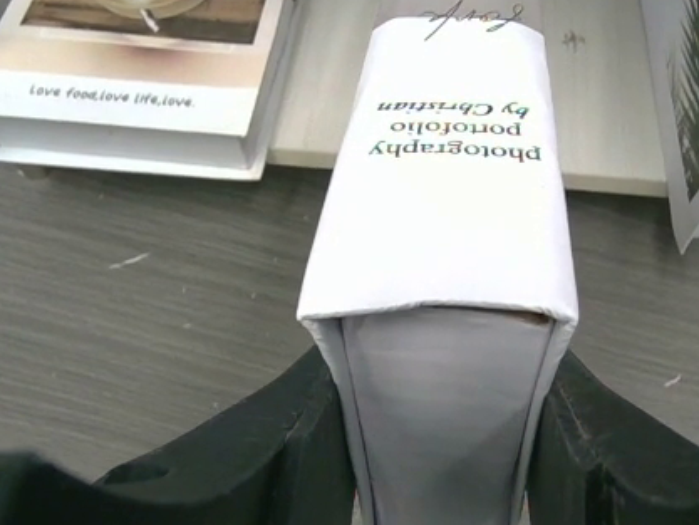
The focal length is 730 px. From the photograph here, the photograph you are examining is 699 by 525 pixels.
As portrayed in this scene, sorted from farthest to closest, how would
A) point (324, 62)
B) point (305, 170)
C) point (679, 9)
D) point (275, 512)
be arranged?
point (305, 170) → point (324, 62) → point (679, 9) → point (275, 512)

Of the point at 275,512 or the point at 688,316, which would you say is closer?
the point at 275,512

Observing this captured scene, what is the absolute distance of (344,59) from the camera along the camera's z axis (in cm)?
46.2

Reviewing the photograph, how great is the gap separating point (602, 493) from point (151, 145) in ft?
1.218

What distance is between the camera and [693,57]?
14.61 inches

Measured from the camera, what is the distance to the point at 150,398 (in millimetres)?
433

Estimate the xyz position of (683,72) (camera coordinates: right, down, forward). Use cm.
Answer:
(18.6, -10.6, 38.2)

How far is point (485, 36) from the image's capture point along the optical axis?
0.450ft

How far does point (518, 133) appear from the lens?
0.122m

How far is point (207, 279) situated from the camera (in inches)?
18.40

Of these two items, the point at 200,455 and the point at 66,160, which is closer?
the point at 200,455

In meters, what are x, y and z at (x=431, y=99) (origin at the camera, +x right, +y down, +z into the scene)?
(0.015, -0.029, 0.128)

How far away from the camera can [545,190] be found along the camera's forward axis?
116 millimetres

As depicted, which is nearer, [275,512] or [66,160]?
[275,512]

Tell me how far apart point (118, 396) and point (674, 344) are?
32.9 cm

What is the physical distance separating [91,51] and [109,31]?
17 mm

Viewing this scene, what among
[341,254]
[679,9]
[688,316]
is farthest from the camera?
[688,316]

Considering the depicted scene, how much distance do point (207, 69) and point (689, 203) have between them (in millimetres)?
272

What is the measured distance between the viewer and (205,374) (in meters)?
0.437

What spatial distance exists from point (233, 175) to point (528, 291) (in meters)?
0.332

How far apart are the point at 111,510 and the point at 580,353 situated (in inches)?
16.12

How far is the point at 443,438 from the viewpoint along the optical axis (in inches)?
4.53

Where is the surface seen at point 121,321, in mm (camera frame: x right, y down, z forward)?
(-134, 35, 458)
